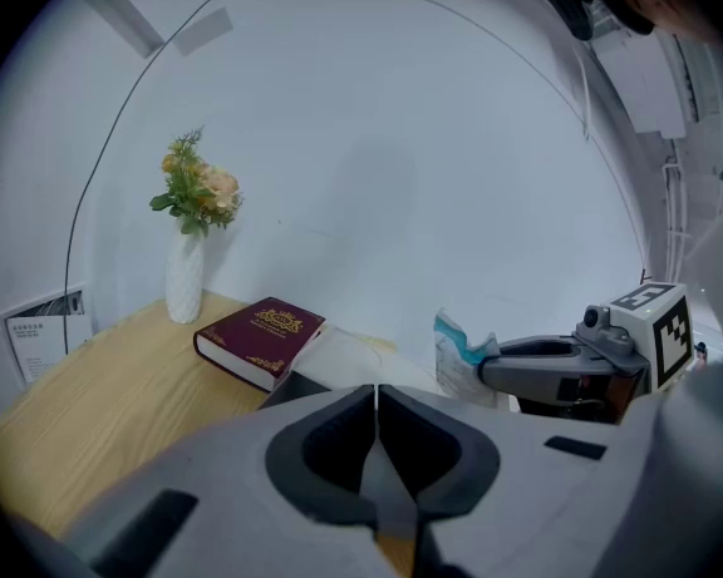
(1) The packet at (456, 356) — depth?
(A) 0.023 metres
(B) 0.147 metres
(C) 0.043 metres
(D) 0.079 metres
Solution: B
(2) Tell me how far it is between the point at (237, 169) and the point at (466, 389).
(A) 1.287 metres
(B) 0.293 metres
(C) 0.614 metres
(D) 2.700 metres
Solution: C
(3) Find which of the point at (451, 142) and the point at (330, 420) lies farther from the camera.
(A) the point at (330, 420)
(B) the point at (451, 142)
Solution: B
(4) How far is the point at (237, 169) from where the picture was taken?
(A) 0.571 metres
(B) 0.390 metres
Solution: B
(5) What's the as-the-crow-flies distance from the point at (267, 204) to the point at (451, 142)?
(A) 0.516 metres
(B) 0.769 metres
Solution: A
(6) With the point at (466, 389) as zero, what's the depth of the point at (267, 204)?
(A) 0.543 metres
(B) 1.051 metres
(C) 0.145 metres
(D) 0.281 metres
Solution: D
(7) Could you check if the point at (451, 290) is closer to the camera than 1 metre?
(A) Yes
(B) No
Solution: A
